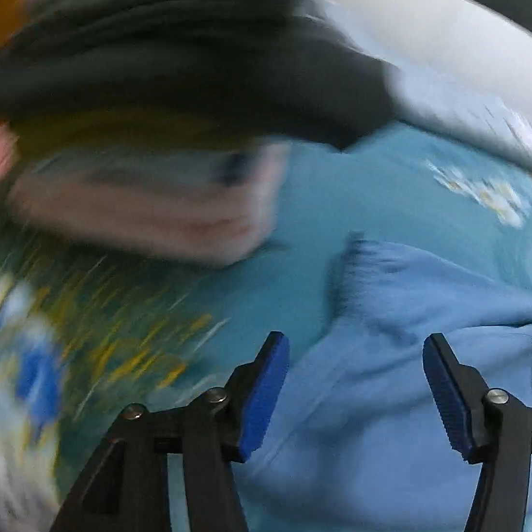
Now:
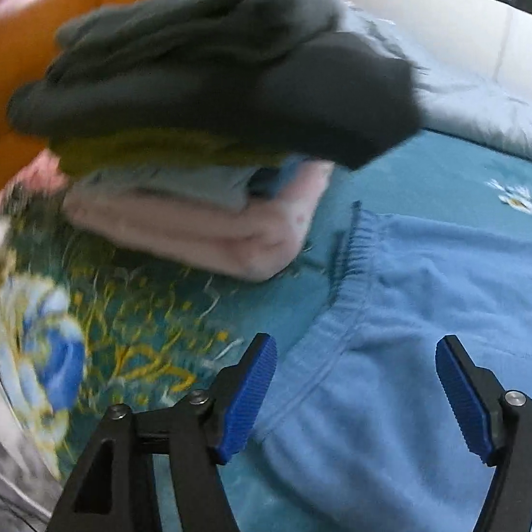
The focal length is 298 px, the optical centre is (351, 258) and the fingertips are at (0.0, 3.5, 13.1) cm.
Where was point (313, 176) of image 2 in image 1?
[276, 160]
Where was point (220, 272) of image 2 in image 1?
[186, 255]
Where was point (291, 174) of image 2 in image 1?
[259, 157]
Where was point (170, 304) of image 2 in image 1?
[140, 295]
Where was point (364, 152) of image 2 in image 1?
[345, 141]
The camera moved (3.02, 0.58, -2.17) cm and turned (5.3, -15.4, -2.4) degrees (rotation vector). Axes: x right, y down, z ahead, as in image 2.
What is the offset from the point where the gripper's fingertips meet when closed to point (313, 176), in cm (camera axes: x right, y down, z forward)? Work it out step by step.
Match in image 1: (276, 160)
Lens distortion: too large to triangulate
Depth by eye ≈ 29.1 cm
Right of the camera ≈ -3.9 cm
Down from the camera ≈ -8.2 cm
Offset = (right, down, depth) − fingertips = (-3.9, -8.2, 29.1) − (0.0, 3.5, 13.1) = (-3.9, -11.7, 16.0) cm
Between the fingers? no
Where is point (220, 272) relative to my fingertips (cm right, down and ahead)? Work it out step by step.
Match in image 1: (186, 255)
Lens distortion: too large to triangulate
Depth by eye ≈ 24.3 cm
Right of the camera ≈ -11.5 cm
Down from the camera ≈ 1.2 cm
Offset = (right, down, depth) − fingertips = (-11.5, 1.2, 24.3) − (0.0, 3.5, 13.1) = (-11.5, -2.3, 11.2) cm
Between the fingers? no
